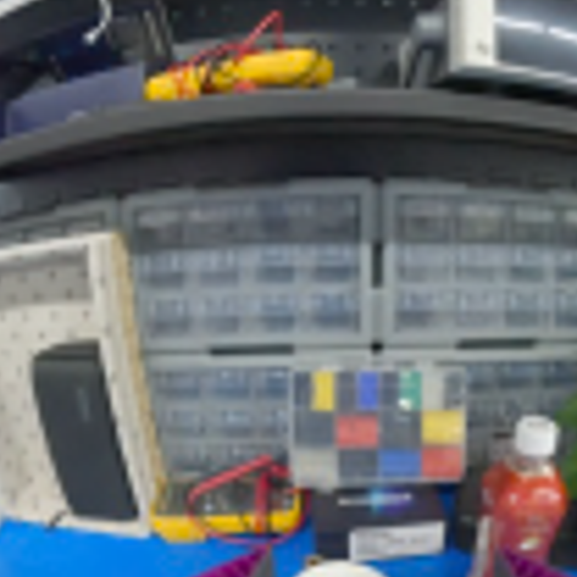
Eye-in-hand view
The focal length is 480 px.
Point 402,330 is at a depth of 53.3 cm.
Measured from the camera, point 285,474 is 54.8 cm away.
Between point 196,113 and point 291,563, the one more in the foreground is point 196,113.
Between point 324,441 and point 196,113, the distance is 35.7 cm.
